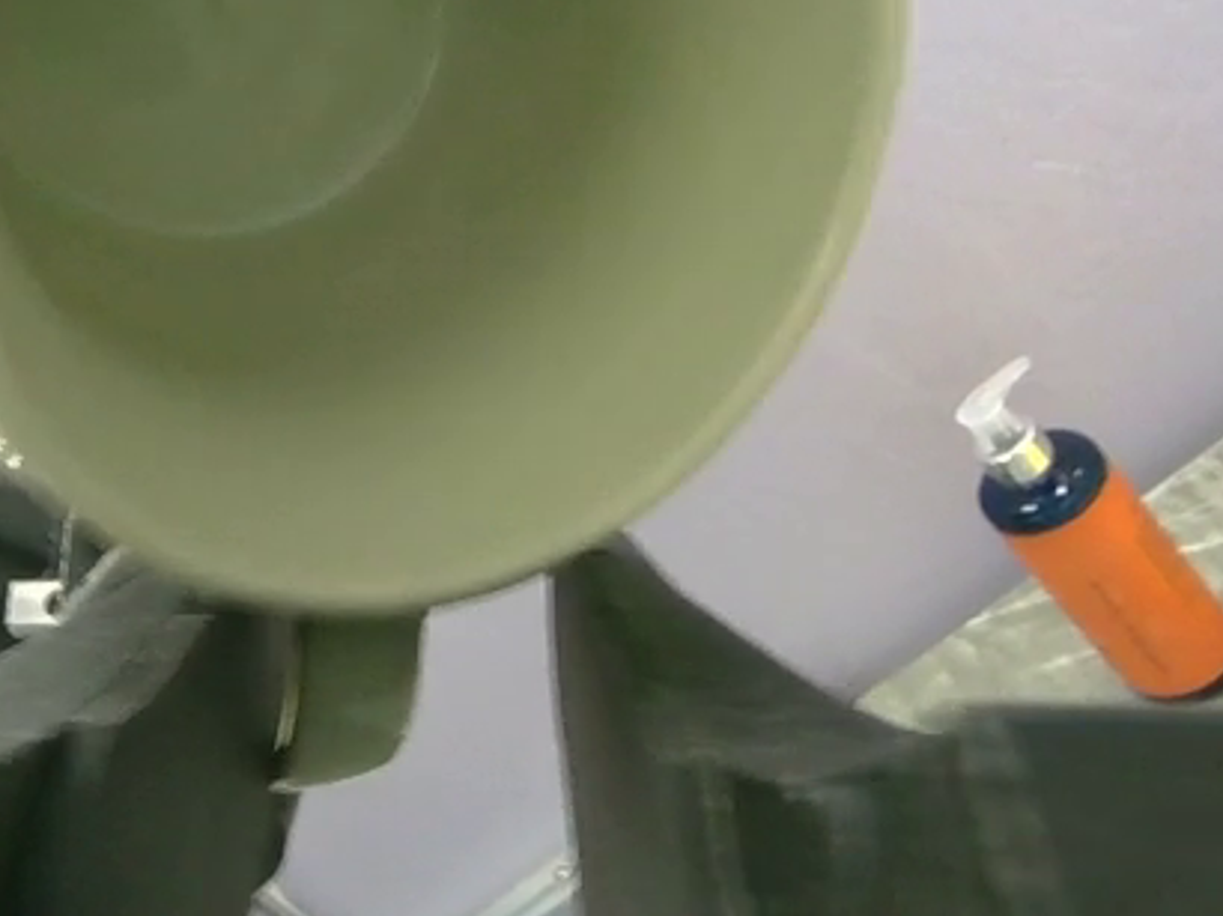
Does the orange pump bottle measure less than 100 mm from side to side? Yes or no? yes
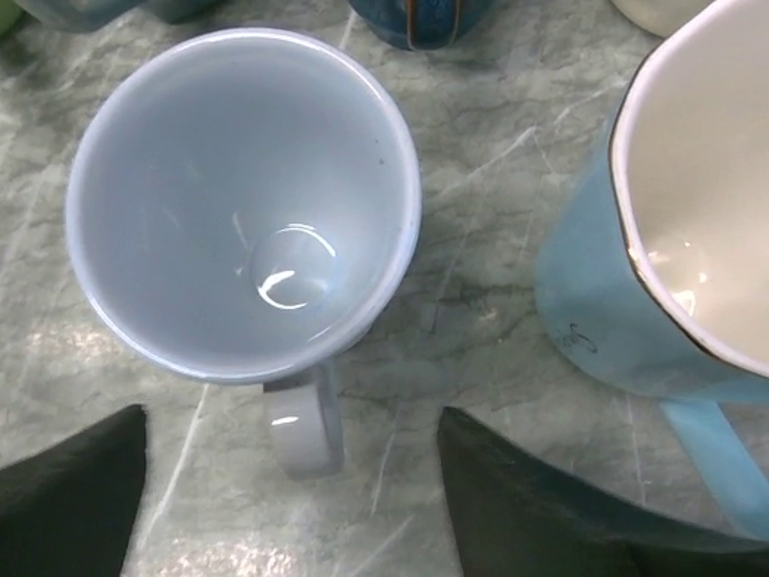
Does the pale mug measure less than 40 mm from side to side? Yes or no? no
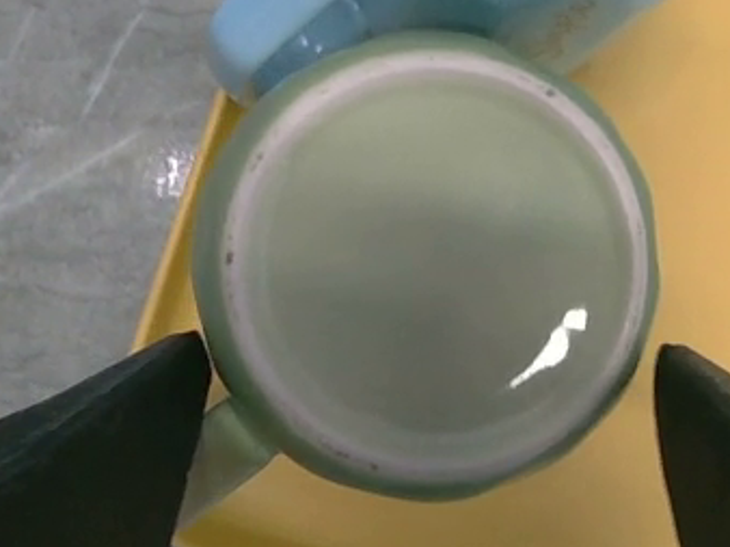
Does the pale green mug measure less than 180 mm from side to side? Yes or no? yes
